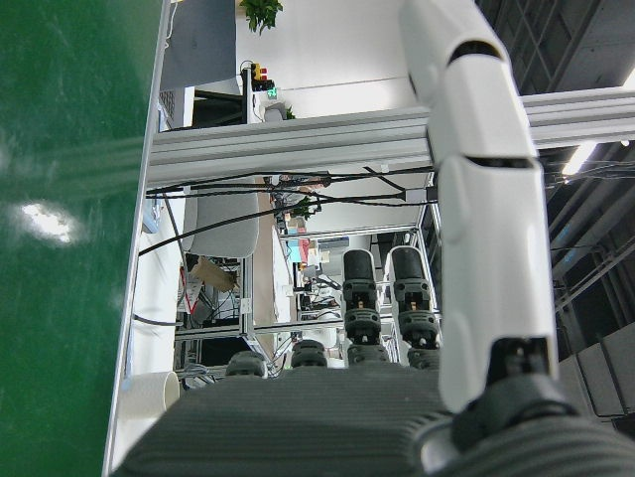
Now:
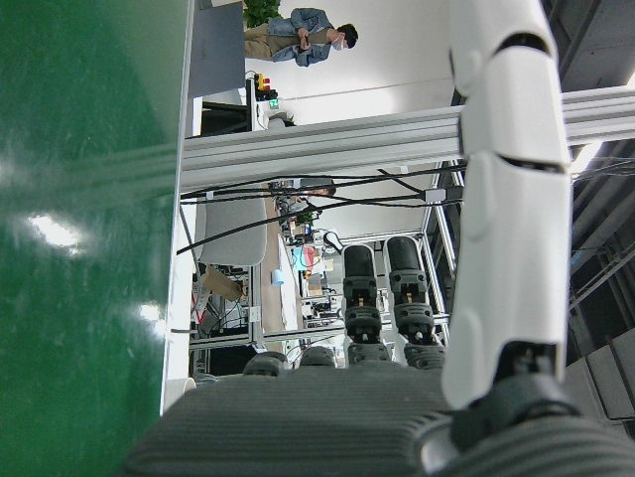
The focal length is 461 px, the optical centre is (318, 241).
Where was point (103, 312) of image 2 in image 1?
[41, 320]
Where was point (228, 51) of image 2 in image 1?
[219, 42]
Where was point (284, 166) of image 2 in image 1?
[263, 162]
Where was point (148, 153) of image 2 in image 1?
[106, 150]
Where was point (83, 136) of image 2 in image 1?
[22, 134]
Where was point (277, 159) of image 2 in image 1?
[256, 154]
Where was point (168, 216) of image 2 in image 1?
[132, 213]
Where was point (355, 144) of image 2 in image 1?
[337, 141]
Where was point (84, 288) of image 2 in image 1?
[17, 296]
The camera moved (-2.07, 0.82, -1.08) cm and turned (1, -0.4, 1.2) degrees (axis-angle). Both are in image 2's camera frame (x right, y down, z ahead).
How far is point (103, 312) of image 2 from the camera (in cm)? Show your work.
Match in image 1: (41, 320)
Lens distortion: small
With the camera's turn undone = (41, 320) rotated by (-1, 0.4, -1.2) degrees = (46, 334)
Disparity in x = 46 - 103 = -57 px
Pixels from centre = 46 - 318 = -272 px
Depth = (focal length × move right - pixels from centre × move ahead) / disparity = (461 × (-2.07) - (-272) × (-1.08)) / (-57) = (-954.27 - 293.76) / (-57) = -1248.03 / (-57) = 21.9 cm
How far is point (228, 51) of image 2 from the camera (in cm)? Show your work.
Match in image 1: (219, 42)
Lens distortion: small
With the camera's turn undone = (219, 42) rotated by (-1, 0.4, -1.2) degrees = (219, 54)
Disparity in x = 219 - 228 = -9 px, too small to triangulate
Depth ≈ 119.9 cm
